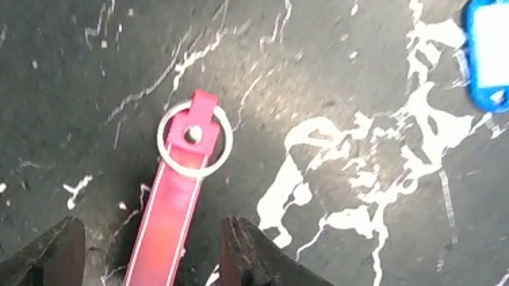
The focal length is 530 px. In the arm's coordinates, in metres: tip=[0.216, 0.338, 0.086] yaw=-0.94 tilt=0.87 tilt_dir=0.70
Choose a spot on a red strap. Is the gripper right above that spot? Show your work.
Red strap: at (165, 256)
Where the gripper would land: (167, 206)
Error right in the image: about 0.000 m
Error up in the image: about -0.019 m
Image right, in the arm's axes = (cos(yaw), sin(yaw)) = (cos(-0.94), sin(-0.94)) = (0.590, -0.808)
Image up, in the arm's axes = (-sin(yaw), cos(yaw)) = (0.808, 0.590)
Move = error right * image right + error up * image up = 0.000 * (0.590, -0.808) + (-0.019) * (0.808, 0.590) = (-0.015, -0.011) m
Target = tip + move = (0.216, 0.338) + (-0.015, -0.011) = (0.201, 0.327) m
Distance to move = sqrt((-0.015)^2 + (-0.011)^2) = 0.019 m
Lined up (within 0.02 m)? 0.019 < 0.02, so yes
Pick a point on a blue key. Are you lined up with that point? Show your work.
Blue key: at (497, 46)
Where the gripper would land: (167, 206)
Error right in the image: about 0.130 m
Error up in the image: about 0.064 m
Image right, in the arm's axes = (cos(yaw), sin(yaw)) = (cos(-0.94), sin(-0.94)) = (0.590, -0.808)
Image up, in the arm's axes = (-sin(yaw), cos(yaw)) = (0.808, 0.590)
Move = error right * image right + error up * image up = 0.130 * (0.590, -0.808) + 0.064 * (0.808, 0.590) = (0.128, -0.067) m
Target = tip + move = (0.216, 0.338) + (0.128, -0.067) = (0.344, 0.271) m
Distance to move = sqrt(0.128^2 + (-0.067)^2) = 0.144 m
Lined up (within 0.02 m)? 0.144 >= 0.02, so no
